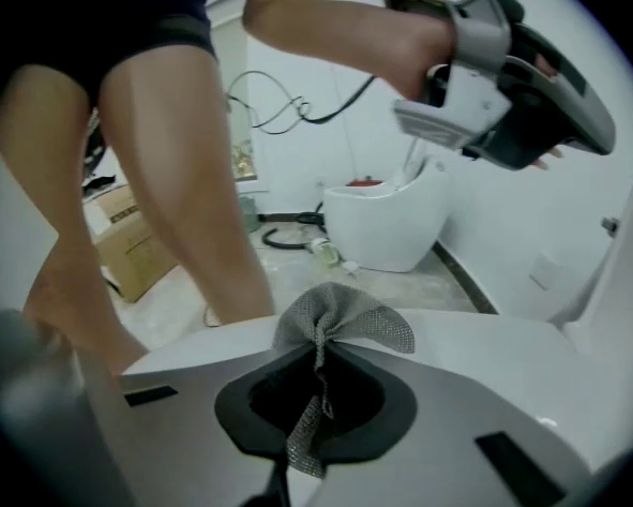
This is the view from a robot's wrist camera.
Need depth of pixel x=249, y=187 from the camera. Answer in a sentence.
Pixel x=249, y=187 sits about 1.66 metres away.
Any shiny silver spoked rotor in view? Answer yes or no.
no
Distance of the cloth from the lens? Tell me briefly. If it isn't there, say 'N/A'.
Estimated at 0.11 metres.
